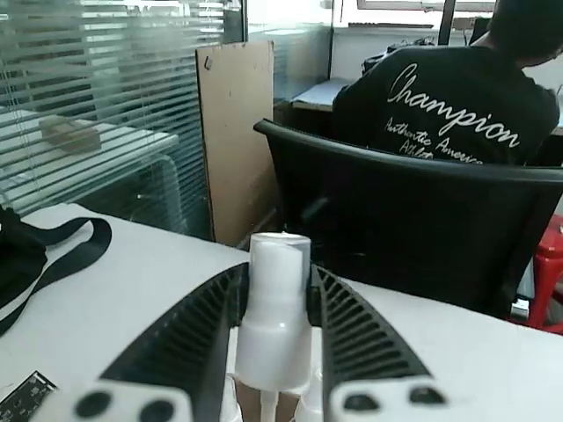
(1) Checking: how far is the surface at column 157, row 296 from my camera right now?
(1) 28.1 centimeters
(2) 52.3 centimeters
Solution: 2
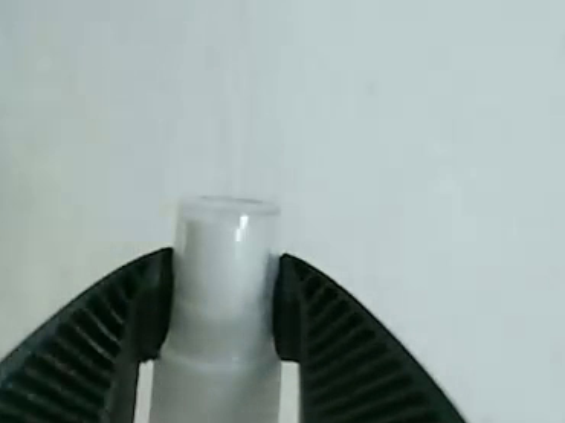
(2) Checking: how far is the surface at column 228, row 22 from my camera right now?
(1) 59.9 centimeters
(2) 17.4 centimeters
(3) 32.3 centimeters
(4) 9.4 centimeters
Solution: 3
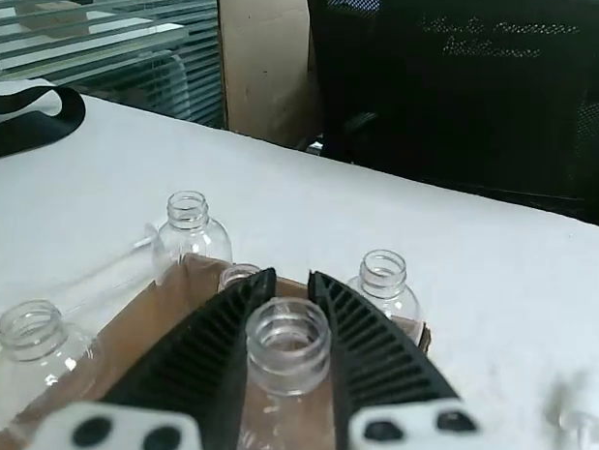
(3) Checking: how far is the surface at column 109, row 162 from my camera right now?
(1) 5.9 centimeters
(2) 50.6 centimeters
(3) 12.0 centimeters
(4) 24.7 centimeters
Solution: 2
